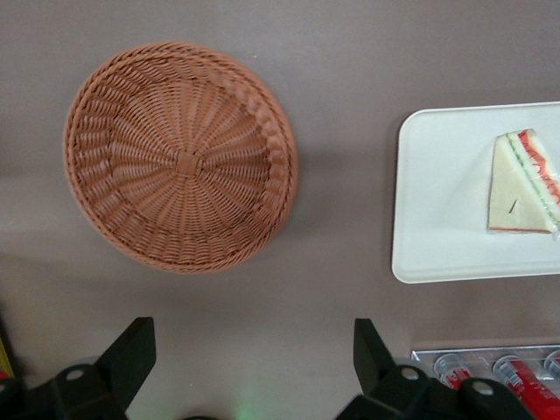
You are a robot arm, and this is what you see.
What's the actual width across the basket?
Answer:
28.7 centimeters
